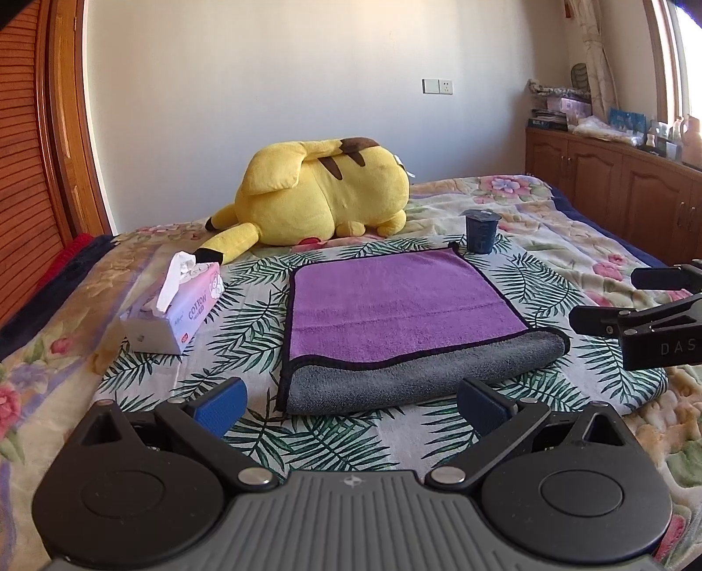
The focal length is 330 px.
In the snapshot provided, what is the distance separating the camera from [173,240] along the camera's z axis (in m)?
0.735

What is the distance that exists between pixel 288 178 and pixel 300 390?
1.525 ft

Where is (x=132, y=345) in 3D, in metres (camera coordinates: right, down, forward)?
(-0.286, 0.053, 0.348)

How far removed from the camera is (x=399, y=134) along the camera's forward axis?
1.511 meters

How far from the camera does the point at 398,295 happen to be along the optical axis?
1.398ft

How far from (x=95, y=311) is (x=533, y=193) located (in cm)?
117.7

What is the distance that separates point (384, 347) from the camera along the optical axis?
1.112 ft

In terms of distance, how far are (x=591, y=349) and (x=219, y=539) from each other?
1.310 feet

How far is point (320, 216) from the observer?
25.38 inches

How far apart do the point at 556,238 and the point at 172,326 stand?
0.751m

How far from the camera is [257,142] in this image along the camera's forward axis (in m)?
1.434

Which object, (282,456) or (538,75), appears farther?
(538,75)

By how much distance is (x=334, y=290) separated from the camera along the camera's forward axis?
44.7cm

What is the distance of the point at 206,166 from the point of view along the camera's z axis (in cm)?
144.5

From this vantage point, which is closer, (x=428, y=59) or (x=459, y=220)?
(x=459, y=220)

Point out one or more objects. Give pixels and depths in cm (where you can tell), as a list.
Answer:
- tissue box (175, 312): 33.7 cm
- purple towel (395, 302): 40.9 cm
- dark blue cup (481, 231): 51.2 cm
- yellow plush toy (320, 197): 63.9 cm
- grey band (420, 374)

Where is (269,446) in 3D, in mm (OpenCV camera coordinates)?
(-70, 116, 244)

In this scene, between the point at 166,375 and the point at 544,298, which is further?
the point at 544,298
